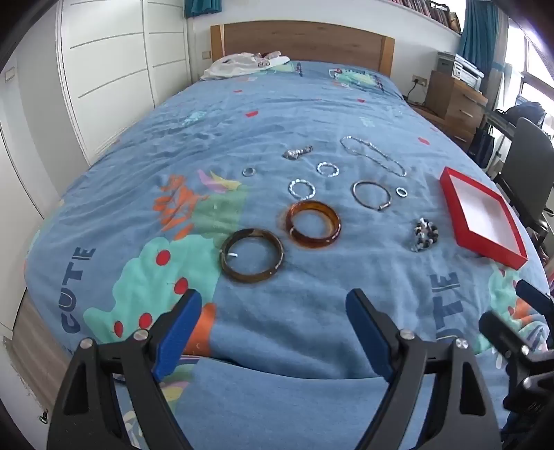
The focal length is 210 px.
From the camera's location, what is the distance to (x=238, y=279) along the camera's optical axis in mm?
229

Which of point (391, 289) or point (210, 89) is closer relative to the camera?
point (391, 289)

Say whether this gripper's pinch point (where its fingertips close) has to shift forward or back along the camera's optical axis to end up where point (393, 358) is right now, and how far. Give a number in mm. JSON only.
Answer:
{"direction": "back", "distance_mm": 70}

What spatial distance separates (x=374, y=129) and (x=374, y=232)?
0.414 meters

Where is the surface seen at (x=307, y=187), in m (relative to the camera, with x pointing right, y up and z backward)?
(0.052, 0.072, -0.328)

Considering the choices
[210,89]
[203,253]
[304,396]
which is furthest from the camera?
[210,89]

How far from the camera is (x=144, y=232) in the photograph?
0.908ft

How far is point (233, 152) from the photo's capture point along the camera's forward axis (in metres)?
0.390

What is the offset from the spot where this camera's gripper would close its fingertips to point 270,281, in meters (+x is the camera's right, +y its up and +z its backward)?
(-0.004, -0.018, -0.099)

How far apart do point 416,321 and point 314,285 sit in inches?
5.29

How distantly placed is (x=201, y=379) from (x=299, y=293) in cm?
13.4

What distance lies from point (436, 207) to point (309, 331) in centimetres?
30.8

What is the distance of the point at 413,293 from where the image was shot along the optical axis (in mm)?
212

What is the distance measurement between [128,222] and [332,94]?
910 millimetres

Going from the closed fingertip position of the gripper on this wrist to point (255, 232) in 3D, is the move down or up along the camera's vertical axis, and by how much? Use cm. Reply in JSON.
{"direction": "up", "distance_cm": 3.6}

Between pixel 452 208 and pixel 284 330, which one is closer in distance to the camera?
pixel 284 330

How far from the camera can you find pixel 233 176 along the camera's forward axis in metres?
0.344

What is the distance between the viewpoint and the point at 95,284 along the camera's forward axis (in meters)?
0.218

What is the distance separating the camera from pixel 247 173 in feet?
1.137

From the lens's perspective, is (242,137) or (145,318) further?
(242,137)

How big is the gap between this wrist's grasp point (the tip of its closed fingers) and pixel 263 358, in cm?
9.9

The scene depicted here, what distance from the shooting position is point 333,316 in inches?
7.89

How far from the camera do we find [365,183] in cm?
33.5

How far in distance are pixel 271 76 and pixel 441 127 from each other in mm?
1476

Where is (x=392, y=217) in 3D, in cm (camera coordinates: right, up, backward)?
(17.8, 2.4, -28.7)

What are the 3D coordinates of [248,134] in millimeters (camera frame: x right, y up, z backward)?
(-57, 219, -437)

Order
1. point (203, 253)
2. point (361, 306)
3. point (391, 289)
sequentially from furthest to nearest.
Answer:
1. point (203, 253)
2. point (391, 289)
3. point (361, 306)
